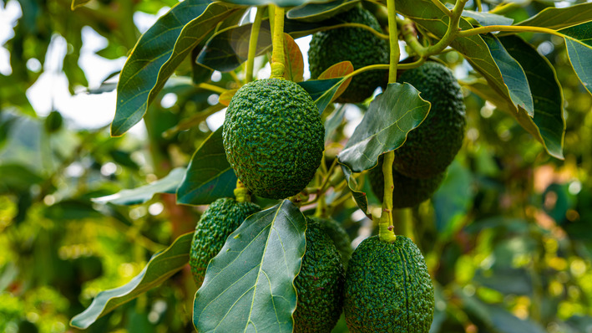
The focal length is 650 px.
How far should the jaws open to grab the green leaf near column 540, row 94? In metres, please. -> 0.049
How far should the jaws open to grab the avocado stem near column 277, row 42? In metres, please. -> 0.010
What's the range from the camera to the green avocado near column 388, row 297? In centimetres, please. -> 50.1
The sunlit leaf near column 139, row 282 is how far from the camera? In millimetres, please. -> 571
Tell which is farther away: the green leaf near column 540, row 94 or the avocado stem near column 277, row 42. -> green leaf
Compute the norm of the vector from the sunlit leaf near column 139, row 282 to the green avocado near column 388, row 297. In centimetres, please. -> 22.4
